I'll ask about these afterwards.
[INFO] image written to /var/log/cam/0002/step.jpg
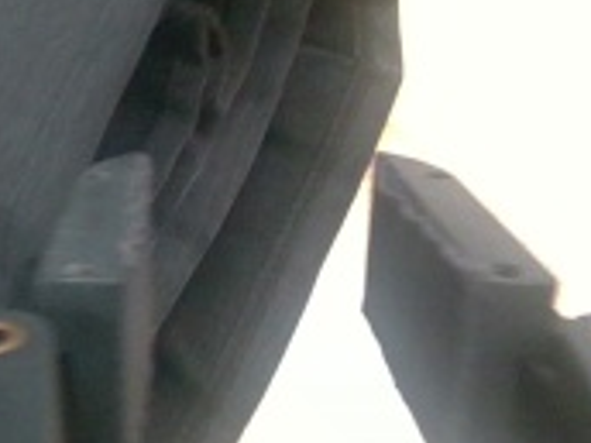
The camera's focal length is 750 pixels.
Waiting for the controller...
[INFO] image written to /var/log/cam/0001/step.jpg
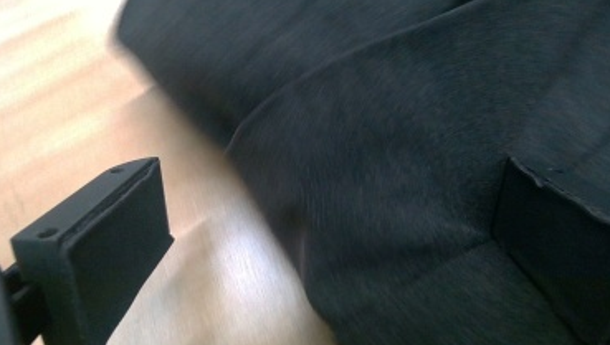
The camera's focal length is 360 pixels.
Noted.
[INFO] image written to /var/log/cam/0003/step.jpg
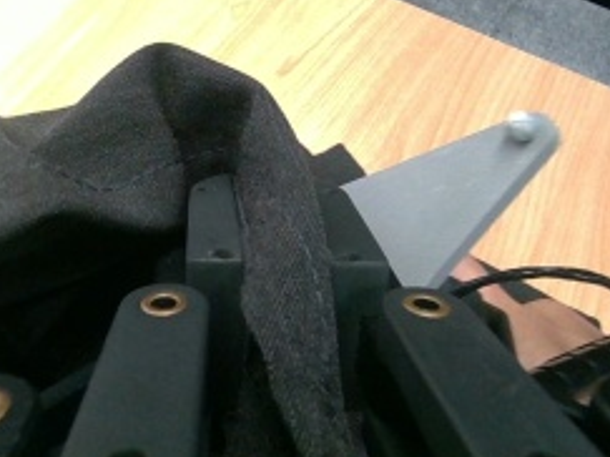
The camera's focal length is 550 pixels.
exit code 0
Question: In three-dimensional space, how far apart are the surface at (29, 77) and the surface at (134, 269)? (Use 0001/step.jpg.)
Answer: 11.2 centimetres

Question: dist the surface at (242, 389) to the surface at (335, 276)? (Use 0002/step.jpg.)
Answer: 3.8 centimetres

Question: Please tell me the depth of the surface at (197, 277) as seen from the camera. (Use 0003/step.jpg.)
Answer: 8.4 centimetres

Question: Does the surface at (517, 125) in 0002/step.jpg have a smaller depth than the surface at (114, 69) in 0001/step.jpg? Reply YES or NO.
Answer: NO

